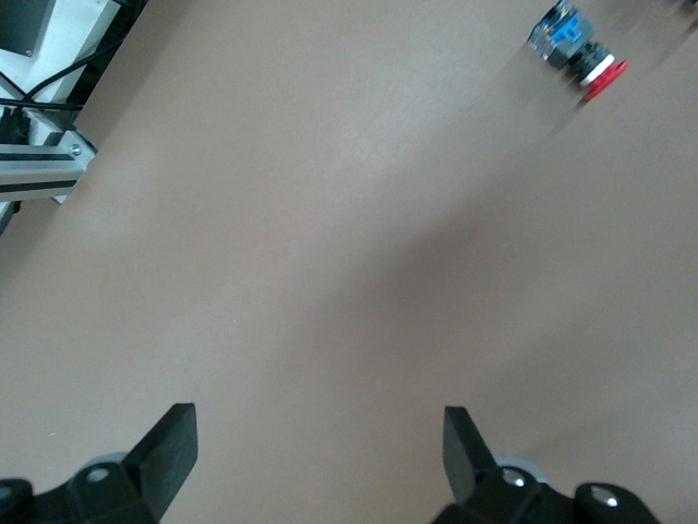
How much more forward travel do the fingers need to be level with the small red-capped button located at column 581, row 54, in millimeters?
206 mm
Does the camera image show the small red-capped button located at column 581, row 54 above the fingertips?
yes
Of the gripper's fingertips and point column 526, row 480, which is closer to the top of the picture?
the gripper's fingertips
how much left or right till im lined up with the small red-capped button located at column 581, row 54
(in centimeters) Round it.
20 cm to the right
